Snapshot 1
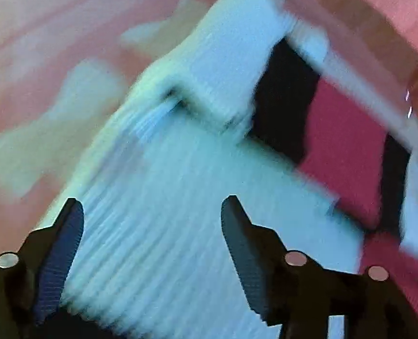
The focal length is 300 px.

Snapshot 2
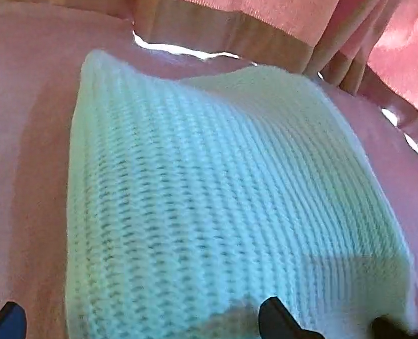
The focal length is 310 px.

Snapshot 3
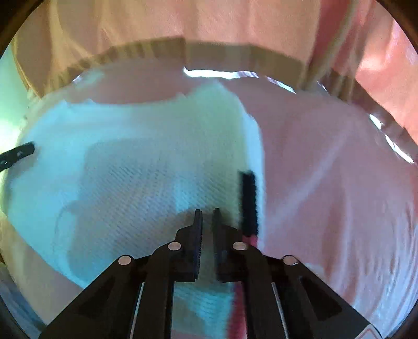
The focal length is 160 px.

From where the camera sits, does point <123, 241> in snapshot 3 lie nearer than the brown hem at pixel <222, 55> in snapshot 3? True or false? true
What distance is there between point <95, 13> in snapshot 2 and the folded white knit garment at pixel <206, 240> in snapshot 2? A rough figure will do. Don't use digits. forty-two centimetres
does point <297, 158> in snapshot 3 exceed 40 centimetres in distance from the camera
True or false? false
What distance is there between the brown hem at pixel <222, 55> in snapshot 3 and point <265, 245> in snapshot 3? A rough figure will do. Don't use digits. thirty-three centimetres
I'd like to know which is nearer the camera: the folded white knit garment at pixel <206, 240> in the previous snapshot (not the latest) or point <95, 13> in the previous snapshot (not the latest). the folded white knit garment at pixel <206, 240> in the previous snapshot (not the latest)
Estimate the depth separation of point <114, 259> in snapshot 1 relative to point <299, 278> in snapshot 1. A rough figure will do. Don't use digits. seven centimetres
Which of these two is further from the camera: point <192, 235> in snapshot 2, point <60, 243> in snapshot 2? point <60, 243> in snapshot 2
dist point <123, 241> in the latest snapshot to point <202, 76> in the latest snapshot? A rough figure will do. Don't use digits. thirty-two centimetres
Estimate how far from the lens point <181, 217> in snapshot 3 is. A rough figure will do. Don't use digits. fourteen centimetres
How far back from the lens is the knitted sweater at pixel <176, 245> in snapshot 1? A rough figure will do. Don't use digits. sixteen centimetres
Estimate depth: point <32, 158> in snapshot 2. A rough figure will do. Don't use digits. nineteen centimetres
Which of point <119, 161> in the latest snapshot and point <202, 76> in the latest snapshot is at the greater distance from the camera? point <202, 76> in the latest snapshot
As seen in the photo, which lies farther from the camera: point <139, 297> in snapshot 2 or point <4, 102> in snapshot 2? point <4, 102> in snapshot 2
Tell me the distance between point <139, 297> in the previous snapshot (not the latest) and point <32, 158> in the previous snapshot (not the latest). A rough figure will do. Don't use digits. fifteen centimetres
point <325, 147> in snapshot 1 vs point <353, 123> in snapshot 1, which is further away point <353, 123> in snapshot 1
